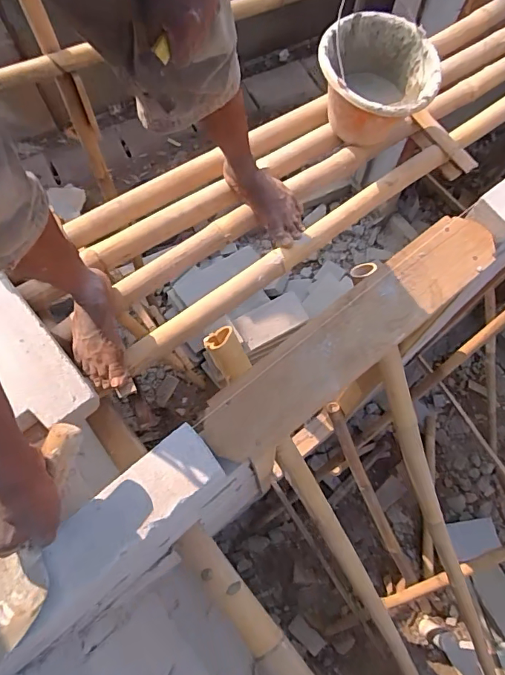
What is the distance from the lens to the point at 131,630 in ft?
3.678

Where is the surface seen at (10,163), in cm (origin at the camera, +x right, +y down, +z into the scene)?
(-27.3, -19.6, 53.0)

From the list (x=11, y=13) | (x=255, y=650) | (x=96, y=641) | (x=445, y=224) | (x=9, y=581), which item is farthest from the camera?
(x=11, y=13)

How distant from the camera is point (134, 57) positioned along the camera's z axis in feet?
1.716

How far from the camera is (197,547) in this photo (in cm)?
86.2

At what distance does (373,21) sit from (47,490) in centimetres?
115.7

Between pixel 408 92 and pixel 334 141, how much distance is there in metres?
0.202

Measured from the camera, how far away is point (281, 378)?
25.42 inches

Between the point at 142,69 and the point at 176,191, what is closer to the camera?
the point at 142,69

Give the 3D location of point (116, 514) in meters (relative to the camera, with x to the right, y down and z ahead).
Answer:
(-0.158, 0.207, 0.543)

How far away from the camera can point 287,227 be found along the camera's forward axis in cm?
103.9

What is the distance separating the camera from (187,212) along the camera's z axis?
3.555 ft

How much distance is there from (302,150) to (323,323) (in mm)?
678

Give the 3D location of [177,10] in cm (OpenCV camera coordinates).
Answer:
(-8.3, -36.7, 52.0)

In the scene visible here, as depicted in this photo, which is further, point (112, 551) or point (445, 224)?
point (445, 224)

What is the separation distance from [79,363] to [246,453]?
447 mm

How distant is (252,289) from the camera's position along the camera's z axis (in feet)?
3.409

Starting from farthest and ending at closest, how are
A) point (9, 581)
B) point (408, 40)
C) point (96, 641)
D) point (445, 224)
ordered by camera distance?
point (408, 40) > point (96, 641) > point (445, 224) > point (9, 581)

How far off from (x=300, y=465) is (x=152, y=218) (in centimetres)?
66.4

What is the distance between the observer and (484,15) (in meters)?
1.471

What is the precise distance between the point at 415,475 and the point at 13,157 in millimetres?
1231

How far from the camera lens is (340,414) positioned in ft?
6.354

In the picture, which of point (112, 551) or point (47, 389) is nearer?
point (112, 551)
